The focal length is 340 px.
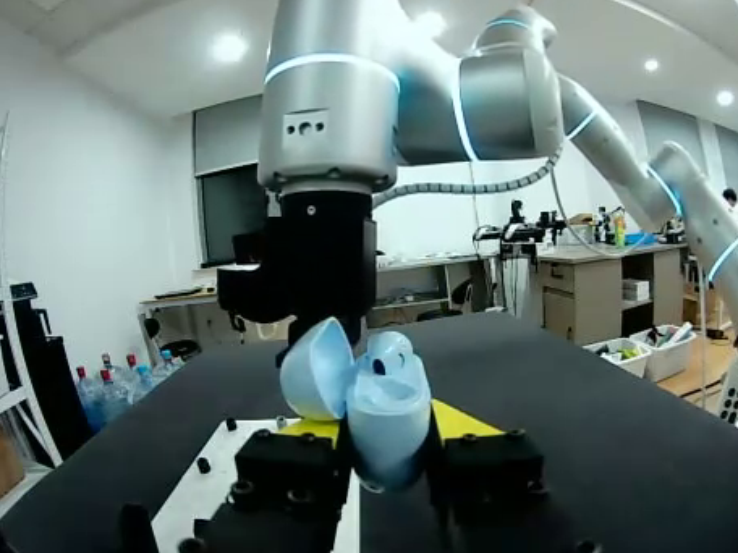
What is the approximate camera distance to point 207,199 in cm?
307.2

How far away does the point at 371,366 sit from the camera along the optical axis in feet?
0.346

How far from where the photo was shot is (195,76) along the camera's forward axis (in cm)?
219.1

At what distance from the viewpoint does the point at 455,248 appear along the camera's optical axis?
281.1 centimetres

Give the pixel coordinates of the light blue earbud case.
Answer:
(369, 395)

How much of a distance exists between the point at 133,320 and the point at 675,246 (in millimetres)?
3798

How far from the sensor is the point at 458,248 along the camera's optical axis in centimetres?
280.8

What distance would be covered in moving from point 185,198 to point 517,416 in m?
3.428

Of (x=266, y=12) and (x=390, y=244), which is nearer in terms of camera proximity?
(x=266, y=12)

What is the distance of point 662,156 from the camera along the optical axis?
1.342 feet

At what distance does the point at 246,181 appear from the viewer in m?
3.063

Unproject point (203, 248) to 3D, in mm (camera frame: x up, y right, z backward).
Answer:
(273, -1625, -3050)

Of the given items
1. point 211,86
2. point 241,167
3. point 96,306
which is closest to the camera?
point 96,306

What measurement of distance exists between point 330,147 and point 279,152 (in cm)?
3.2

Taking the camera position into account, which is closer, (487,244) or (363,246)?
(363,246)

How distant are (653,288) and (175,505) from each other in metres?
2.261

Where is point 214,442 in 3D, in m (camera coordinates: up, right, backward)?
(-0.171, -0.162, -0.298)

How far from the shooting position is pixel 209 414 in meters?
0.373
